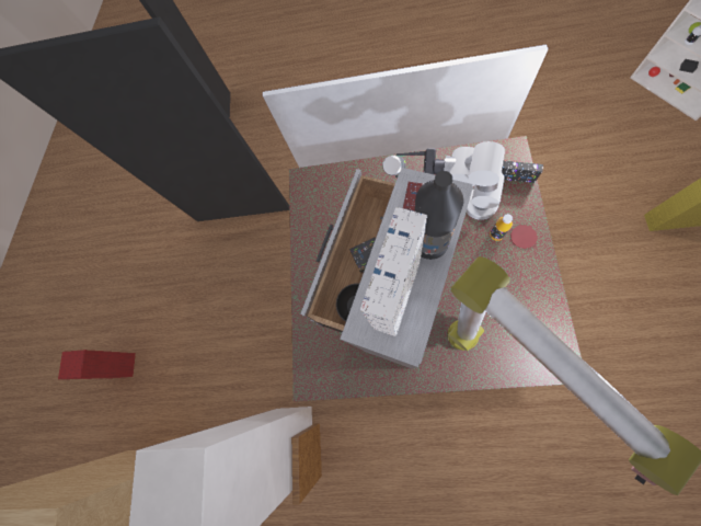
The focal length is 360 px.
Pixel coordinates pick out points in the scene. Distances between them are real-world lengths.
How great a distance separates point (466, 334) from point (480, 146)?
0.652 meters

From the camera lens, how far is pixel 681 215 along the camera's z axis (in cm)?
202.4

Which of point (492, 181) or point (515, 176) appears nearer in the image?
point (492, 181)

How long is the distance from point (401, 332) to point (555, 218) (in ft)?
6.589

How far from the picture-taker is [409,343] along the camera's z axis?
32.60 inches

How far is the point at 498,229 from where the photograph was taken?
141.6 cm

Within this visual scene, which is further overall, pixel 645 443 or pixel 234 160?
pixel 234 160

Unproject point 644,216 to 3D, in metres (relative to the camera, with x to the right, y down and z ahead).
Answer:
(1.863, -0.295, 2.281)

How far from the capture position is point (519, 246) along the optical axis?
148.9 cm

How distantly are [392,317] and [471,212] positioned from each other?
1099mm

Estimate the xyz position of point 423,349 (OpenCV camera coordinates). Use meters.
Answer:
(0.166, 0.196, 0.820)

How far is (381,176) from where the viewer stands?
167.3cm

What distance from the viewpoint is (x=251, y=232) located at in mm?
2646

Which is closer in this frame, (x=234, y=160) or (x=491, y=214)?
(x=491, y=214)

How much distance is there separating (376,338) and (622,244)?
218.7 cm

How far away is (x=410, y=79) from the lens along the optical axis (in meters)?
1.471

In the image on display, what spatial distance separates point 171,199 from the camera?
7.828 feet
